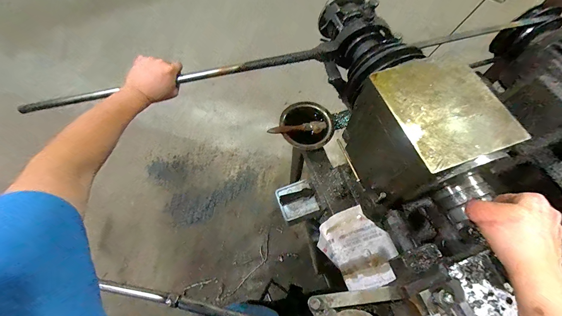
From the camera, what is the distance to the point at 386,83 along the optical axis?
388mm

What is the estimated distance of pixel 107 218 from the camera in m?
1.306

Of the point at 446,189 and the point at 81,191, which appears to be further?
the point at 446,189

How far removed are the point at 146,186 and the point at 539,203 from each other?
150.9 cm

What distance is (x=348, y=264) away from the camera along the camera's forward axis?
22.22 inches

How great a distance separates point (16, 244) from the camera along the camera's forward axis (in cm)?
22.8

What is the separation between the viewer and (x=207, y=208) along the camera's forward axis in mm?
1328

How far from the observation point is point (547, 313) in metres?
0.222

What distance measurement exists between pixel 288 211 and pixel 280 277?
0.698 m

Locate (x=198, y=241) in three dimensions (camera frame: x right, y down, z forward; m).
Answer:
(-0.402, 0.410, 1.266)

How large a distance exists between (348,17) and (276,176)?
39.04 inches

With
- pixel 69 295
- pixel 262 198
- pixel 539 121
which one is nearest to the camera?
pixel 69 295

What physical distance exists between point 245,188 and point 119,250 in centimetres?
67.2

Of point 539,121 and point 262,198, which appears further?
point 262,198

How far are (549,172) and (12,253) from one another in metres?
1.017

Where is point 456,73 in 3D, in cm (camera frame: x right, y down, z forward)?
(26.6, -12.8, 39.4)

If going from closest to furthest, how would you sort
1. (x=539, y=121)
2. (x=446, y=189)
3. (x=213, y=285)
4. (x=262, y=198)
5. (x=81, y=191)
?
(x=81, y=191), (x=446, y=189), (x=539, y=121), (x=213, y=285), (x=262, y=198)

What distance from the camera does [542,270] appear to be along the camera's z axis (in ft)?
0.789

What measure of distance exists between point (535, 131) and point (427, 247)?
303 millimetres

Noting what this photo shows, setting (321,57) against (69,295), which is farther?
(321,57)

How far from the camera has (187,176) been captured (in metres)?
1.449

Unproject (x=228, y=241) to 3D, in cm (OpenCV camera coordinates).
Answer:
(-26.0, 41.0, 127.3)

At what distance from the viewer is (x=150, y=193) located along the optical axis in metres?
1.391
